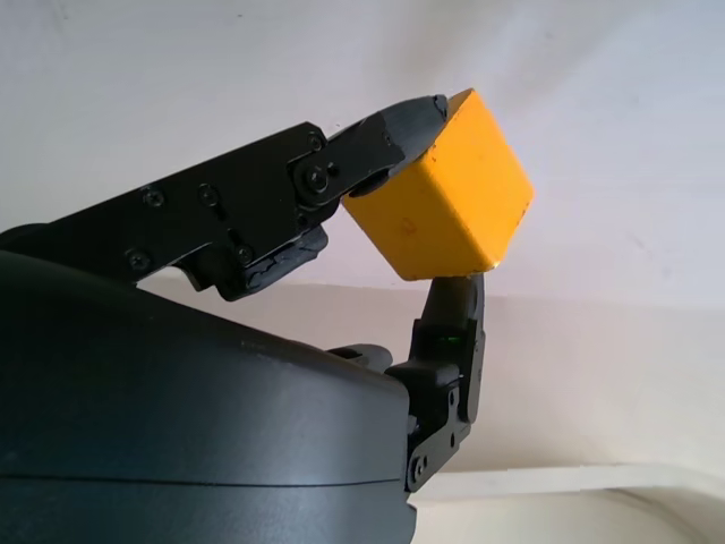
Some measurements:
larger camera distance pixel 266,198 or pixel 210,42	pixel 210,42
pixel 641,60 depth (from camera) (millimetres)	296
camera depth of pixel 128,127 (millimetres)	352
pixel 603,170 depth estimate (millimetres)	407
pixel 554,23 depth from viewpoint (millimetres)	272
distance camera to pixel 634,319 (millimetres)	753
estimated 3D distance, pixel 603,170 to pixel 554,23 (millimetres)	178
